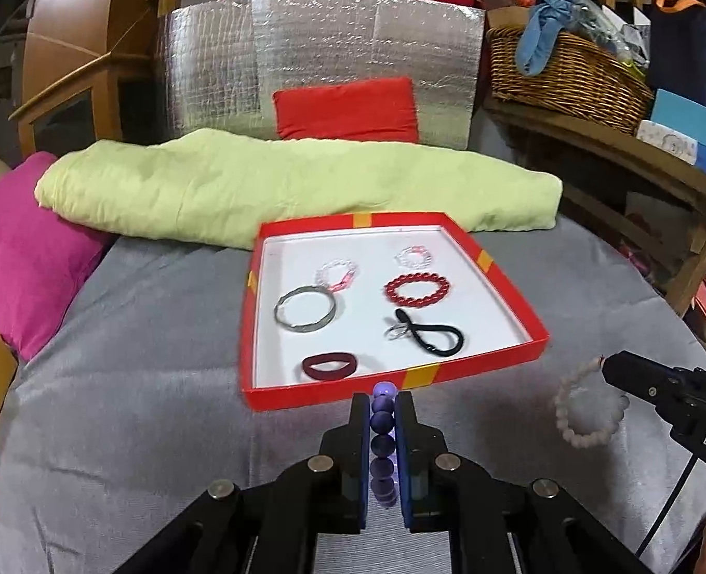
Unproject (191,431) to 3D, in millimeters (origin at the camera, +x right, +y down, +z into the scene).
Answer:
(-128, 107, 206)

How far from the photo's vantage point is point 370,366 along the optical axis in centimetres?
25.8

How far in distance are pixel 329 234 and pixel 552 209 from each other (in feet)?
1.31

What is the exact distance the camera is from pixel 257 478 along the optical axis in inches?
7.09

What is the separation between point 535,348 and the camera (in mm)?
247

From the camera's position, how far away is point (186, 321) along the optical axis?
30.6 cm

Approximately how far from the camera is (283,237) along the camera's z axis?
1.400 feet

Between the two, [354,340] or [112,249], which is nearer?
[354,340]

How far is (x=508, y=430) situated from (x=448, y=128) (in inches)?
38.31

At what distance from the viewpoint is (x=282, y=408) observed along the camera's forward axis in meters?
0.23

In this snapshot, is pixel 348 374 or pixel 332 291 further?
pixel 332 291

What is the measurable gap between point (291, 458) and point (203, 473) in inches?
2.62

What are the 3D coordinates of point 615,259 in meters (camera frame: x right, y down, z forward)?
(0.497, -0.069, 0.455)

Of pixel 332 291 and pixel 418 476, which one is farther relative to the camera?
pixel 332 291

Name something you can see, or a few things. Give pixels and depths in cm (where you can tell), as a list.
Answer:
- black hair tie [432,337]
- purple bead bracelet [384,449]
- pink cushion [19,254]
- wicker basket [564,77]: 49.4 cm
- dark red band [329,367]
- green folded blanket [300,192]: 41.8 cm

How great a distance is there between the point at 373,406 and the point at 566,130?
79.8cm

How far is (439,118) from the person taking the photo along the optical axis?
2.960 ft

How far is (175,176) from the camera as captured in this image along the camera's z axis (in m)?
0.38
